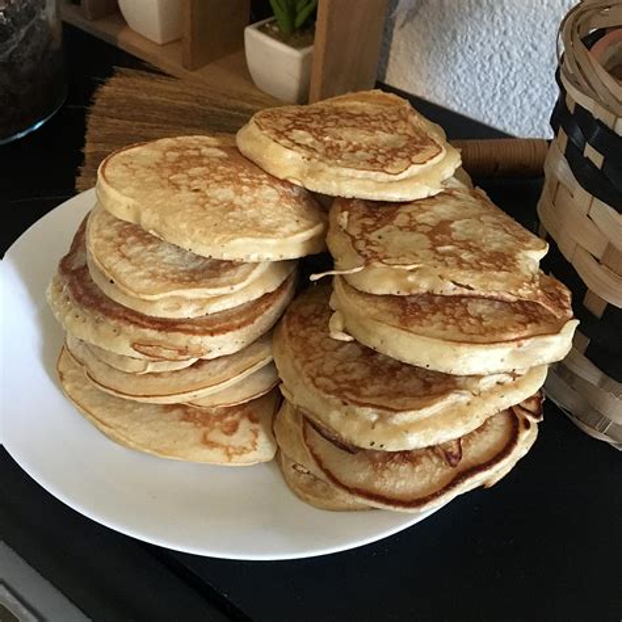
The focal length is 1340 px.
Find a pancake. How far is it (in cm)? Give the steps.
Location: (381, 386)
Endpoints: (273, 352), (528, 396)
Size in pixels = √((528 - 273)² + (396 - 352)²) = 259 px
Actual size ≈ 11.1 cm
Depth = focal length × actual size / size in pixels = 1340 × 11.1 / 259 = 57.4 cm
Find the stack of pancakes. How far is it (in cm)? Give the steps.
Location: (403, 312)
Endpoints: (372, 92), (438, 505)
Size in pixels = √((438 - 372)² + (505 - 92)²) = 418 px
Actual size ≈ 18.2 cm
Depth = focal length × actual size / size in pixels = 1340 × 18.2 / 418 = 58.3 cm
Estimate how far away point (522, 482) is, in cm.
65.0
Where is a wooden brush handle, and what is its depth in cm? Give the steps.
Location: (503, 156)
Endpoints: (462, 156), (545, 156)
Size in pixels = 545 - 462 = 83 px
Actual size ≈ 4.9 cm
Depth = focal length × actual size / size in pixels = 1340 × 4.9 / 83 = 79.1 cm
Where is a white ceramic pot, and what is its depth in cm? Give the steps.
Location: (277, 64)
Endpoints: (244, 29), (307, 97)
Size in pixels = √((307 - 244)² + (97 - 29)²) = 93 px
Actual size ≈ 5.9 cm
Depth = focal length × actual size / size in pixels = 1340 × 5.9 / 93 = 85.0 cm
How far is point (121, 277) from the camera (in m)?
0.596
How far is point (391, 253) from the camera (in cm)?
57.5
